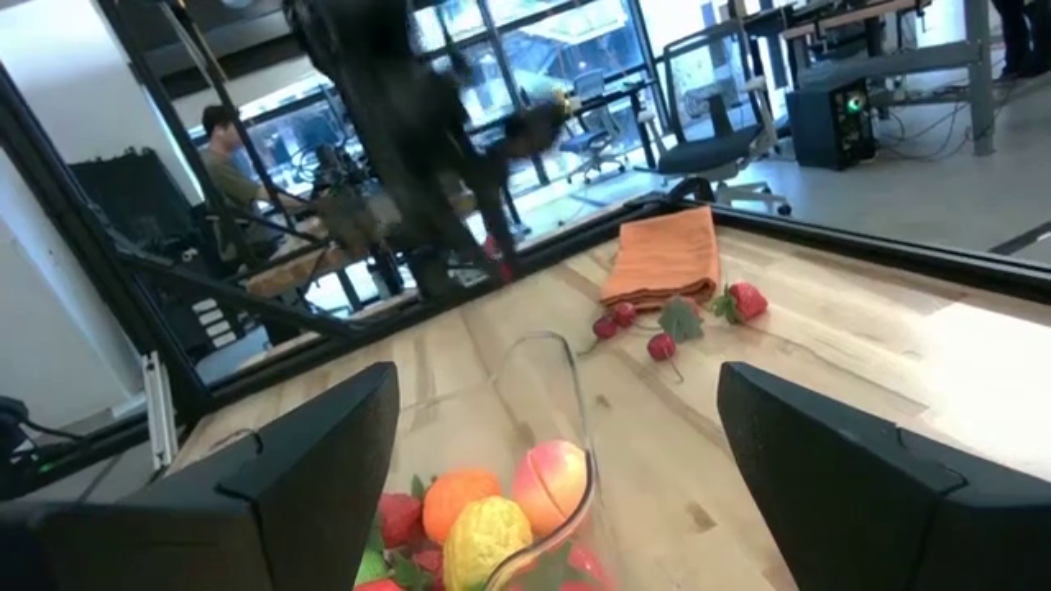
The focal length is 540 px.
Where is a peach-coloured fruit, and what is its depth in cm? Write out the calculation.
Location: (549, 483)
Opposite edges: (523, 509), (582, 450)
Size in pixels = √((582 - 523)² + (509 - 450)²) = 83 px
Actual size ≈ 4.7 cm
Distance = focal length · actual size / size in pixels = 540 · 4.7 / 83 = 30.6 cm
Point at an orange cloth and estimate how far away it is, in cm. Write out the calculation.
Location: (665, 265)
Opposite edges: (613, 269), (717, 252)
Size in pixels = √((717 - 613)² + (269 - 252)²) = 105 px
Actual size ≈ 12.0 cm
Distance = focal length · actual size / size in pixels = 540 · 12.0 / 105 = 61.7 cm
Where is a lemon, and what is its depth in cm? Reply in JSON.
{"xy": [490, 534], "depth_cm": 27.1}
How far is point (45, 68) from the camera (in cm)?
325.2
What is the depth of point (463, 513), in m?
0.29
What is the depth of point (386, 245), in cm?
37.5
